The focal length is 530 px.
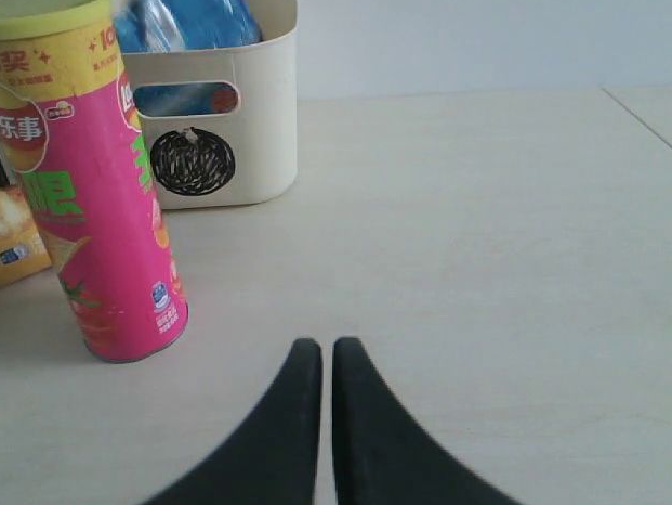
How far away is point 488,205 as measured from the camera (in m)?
0.46

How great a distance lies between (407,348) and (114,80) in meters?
0.22

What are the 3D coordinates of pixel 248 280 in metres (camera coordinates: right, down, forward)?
(-0.065, 0.020, 0.394)

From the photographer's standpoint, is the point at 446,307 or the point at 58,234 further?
the point at 446,307

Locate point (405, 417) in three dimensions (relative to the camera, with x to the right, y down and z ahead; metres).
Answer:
(0.011, 0.026, 0.085)

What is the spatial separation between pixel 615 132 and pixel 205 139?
0.41m

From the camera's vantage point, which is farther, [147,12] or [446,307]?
[147,12]

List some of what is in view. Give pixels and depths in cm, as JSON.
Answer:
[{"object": "pink tube", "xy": [99, 202], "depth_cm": 26.2}, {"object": "circle bin", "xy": [239, 137], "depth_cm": 42.2}]

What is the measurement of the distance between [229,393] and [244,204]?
19.8cm

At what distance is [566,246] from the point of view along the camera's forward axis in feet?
1.35

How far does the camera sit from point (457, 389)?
314 millimetres

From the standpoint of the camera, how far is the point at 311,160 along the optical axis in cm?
53.1

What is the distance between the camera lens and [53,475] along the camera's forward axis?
0.28 metres

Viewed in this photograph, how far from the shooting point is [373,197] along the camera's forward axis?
475 mm

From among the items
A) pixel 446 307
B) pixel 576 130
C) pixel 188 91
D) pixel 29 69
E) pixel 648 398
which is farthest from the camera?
pixel 576 130

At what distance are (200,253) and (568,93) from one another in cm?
47.8

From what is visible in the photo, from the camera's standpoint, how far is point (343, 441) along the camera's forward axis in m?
0.09

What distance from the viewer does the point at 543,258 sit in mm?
402
